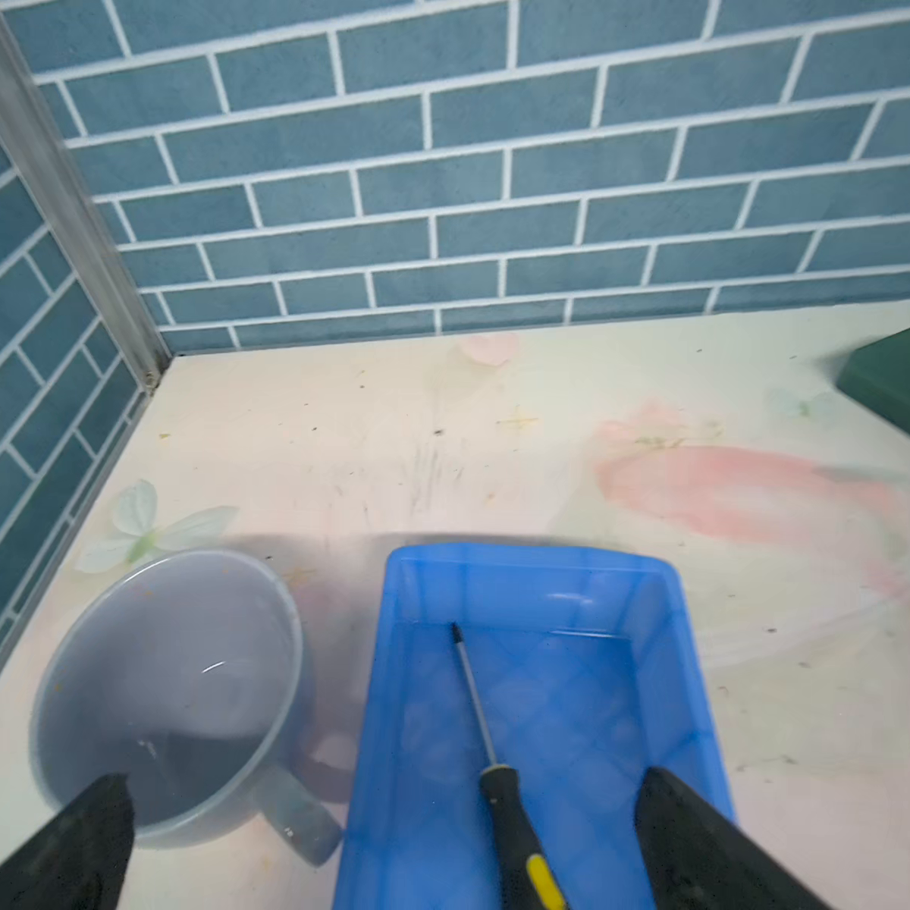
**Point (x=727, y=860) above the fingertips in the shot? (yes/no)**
No.

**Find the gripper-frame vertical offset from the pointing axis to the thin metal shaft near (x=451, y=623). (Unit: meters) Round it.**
In the gripper frame, the vertical correction needed to align with the thin metal shaft near (x=451, y=623) is 0.11 meters down.

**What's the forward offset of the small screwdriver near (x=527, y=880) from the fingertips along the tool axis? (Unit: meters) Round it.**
The small screwdriver near (x=527, y=880): 0.05 meters.

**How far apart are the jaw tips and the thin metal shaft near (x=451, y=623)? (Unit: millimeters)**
My estimate: 197 millimeters.

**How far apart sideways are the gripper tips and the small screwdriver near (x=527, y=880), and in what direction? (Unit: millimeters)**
Roughly 55 millimeters to the right for the small screwdriver near (x=527, y=880).

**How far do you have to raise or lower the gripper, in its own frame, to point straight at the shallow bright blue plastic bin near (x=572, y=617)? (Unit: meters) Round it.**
For the arm to point straight at the shallow bright blue plastic bin near (x=572, y=617), its up/down shift in the gripper frame is 0.10 meters down.

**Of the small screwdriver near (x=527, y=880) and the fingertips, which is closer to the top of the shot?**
The fingertips are closer to the top edge than the small screwdriver near (x=527, y=880).

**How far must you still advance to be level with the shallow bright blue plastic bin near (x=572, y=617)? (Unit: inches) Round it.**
That'd be 6 inches.

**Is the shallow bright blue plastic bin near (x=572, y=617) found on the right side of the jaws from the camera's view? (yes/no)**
yes

